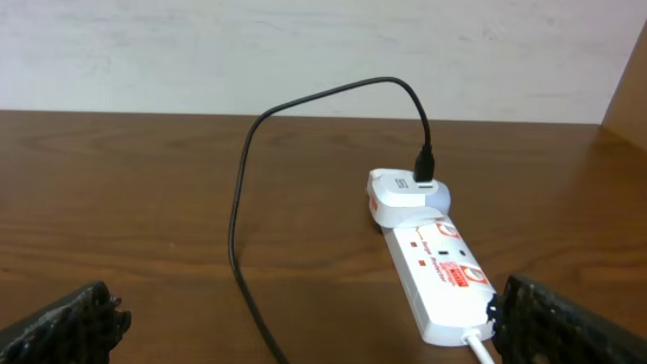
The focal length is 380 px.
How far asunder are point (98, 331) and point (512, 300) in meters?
0.092

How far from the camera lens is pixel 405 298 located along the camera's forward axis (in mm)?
312

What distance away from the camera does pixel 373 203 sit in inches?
14.14

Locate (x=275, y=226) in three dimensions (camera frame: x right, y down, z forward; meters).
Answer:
(-0.048, 0.043, 0.376)

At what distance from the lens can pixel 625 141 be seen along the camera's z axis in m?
0.621

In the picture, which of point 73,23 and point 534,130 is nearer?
point 73,23

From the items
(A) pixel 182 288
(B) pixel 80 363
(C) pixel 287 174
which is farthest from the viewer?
(C) pixel 287 174

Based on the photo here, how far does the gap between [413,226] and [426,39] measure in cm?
34.4

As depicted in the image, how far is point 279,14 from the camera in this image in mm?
532

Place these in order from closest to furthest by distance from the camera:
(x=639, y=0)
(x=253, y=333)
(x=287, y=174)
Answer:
(x=253, y=333)
(x=287, y=174)
(x=639, y=0)

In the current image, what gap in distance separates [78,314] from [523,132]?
0.664 m

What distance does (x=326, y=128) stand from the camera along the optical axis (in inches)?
22.81

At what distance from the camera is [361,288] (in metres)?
0.318

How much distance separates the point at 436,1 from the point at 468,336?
46.0 cm

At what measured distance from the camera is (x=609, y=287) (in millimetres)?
351

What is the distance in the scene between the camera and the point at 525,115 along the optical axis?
2.175 ft

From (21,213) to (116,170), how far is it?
0.346ft

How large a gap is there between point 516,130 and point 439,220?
351 millimetres

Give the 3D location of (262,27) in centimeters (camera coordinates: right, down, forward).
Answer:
(-8.7, -22.0, 53.9)

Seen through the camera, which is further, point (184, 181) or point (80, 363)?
point (184, 181)

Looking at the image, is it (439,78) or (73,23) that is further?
(439,78)

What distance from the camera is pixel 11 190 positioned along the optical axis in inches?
15.45

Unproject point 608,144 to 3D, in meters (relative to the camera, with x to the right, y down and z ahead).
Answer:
(0.433, -0.057, 0.607)
